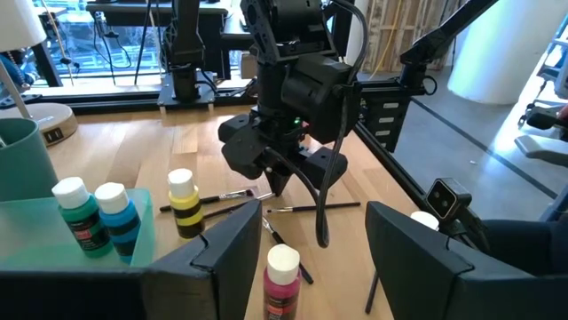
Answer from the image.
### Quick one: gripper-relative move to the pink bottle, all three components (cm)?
1.4 to the left, 10.3 down, 8.9 forward

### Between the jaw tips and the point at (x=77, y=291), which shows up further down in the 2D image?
the point at (x=77, y=291)

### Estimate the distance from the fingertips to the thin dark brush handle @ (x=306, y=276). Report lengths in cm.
24.8

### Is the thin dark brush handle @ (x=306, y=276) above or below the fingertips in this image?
below

